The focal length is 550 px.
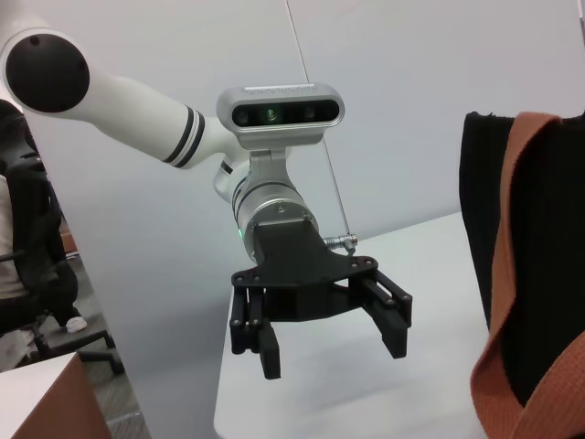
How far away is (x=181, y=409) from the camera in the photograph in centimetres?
93.0

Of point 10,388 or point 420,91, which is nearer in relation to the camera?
point 420,91

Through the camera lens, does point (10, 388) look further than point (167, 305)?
Yes

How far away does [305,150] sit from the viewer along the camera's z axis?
0.856 meters

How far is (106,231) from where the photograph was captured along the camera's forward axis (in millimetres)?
867

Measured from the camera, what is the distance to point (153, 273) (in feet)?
2.897

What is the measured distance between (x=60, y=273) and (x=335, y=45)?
187.5 centimetres

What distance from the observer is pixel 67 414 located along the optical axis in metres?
1.278

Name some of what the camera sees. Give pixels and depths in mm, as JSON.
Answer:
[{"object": "office chair", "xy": [37, 275], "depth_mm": 2219}, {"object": "bag", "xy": [475, 228], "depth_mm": 390}]

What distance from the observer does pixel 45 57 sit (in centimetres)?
45.2

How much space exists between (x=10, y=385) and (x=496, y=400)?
4.175ft

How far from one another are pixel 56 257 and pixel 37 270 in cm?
11.1

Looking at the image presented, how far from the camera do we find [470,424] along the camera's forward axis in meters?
0.406

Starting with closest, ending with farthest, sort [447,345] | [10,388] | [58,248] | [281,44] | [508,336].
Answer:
[508,336], [447,345], [281,44], [10,388], [58,248]

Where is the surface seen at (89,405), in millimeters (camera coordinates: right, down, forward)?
(-520, 458, 1387)

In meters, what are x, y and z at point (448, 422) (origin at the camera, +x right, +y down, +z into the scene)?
(0.111, 0.149, 0.414)

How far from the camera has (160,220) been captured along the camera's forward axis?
867 millimetres

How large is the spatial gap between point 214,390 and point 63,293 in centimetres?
162.6
